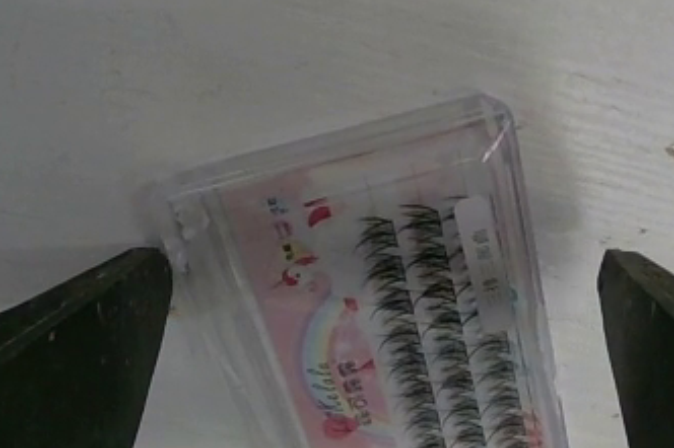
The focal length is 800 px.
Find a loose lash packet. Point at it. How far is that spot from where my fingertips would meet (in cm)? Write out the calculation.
Where the fingertips would meet: pixel (380, 267), depth ≈ 14.9 cm
Loose lash packet: pixel (384, 444), depth ≈ 17.8 cm
Ahead = object depth - fingertip depth = 17.8 - 14.9 = 2.9 cm
Right of the fingertips ≈ 0.0 cm
Down from the fingertips ≈ 4.3 cm
Distance = √(ahead² + right² + down²) = √(2.9² + 0.0² + 4.3²) = 5.2 cm
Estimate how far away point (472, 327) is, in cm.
16.8
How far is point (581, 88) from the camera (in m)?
0.148
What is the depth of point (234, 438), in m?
0.172
